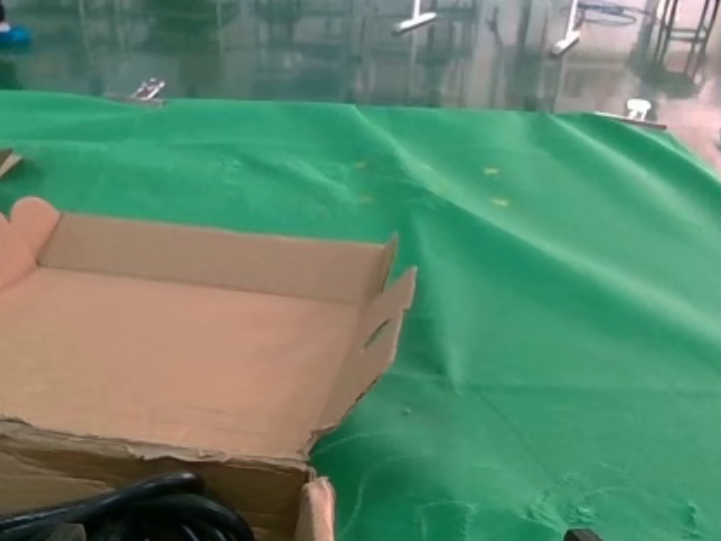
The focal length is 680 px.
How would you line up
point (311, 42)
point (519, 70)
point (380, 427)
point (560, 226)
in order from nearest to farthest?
point (380, 427) < point (560, 226) < point (519, 70) < point (311, 42)

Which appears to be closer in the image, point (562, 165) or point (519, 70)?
point (562, 165)

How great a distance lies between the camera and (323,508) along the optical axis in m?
0.24

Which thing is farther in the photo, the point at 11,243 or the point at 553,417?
the point at 11,243

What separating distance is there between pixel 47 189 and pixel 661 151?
1.738 ft

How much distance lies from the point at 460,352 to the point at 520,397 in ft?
0.14

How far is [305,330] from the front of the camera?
384 millimetres

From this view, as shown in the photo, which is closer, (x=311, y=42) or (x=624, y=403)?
(x=624, y=403)

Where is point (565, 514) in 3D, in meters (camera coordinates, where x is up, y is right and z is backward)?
(-0.106, 0.089, -0.303)

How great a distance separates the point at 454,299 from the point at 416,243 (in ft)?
0.22

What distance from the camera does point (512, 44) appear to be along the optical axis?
11.873 ft

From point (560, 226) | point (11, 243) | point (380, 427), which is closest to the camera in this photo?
point (380, 427)

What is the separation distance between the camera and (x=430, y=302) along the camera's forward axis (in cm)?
42.7

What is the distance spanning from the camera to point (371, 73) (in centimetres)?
321.0

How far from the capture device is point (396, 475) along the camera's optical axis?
12.39 inches

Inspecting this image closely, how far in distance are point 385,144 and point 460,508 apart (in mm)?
392

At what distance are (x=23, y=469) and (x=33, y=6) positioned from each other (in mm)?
4686

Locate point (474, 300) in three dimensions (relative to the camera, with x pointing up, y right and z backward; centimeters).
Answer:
(-1.9, 7.0, -43.1)

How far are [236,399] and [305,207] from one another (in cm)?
23.7

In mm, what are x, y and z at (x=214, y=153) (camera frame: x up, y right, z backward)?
(106, -133, -609)

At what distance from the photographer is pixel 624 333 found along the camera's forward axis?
0.41 meters

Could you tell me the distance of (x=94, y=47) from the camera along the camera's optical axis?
349.8 centimetres

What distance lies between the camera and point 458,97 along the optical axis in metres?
2.97
